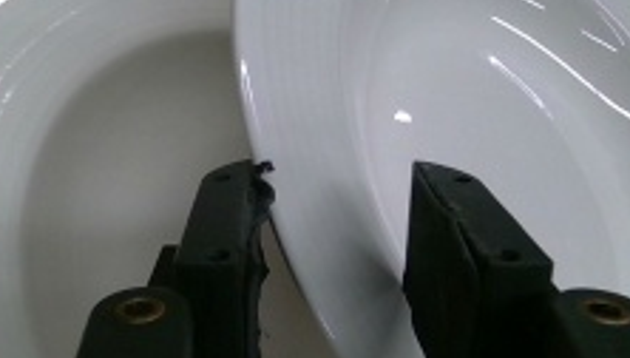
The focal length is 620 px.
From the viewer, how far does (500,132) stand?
19.3 cm

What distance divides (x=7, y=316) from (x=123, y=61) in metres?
0.07

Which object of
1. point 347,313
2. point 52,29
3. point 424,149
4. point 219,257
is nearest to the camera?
point 219,257

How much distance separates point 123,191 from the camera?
0.17m

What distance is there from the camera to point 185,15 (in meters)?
0.18

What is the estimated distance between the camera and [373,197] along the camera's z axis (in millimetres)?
117

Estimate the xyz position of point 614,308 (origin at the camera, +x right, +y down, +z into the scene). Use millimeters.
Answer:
(34, 15, 71)

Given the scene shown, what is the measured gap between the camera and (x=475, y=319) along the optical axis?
0.07 metres

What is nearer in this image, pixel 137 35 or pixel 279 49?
pixel 279 49

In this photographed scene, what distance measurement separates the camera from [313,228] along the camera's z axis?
10.0 centimetres

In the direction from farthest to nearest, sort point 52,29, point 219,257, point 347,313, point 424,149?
point 424,149 > point 52,29 > point 347,313 > point 219,257

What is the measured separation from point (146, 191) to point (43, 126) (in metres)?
0.04

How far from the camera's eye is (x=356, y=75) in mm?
152

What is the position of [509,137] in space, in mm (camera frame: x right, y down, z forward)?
(60, -13, 194)

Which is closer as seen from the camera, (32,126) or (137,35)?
(32,126)

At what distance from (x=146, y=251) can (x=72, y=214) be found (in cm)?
2.3

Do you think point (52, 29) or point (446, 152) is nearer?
point (52, 29)

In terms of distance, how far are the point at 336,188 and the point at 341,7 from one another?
1.98 inches

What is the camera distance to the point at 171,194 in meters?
0.18

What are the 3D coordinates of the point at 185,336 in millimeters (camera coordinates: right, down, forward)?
(-14, 17, 64)

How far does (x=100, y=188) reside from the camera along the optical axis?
165 millimetres

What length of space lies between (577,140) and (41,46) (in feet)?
0.55
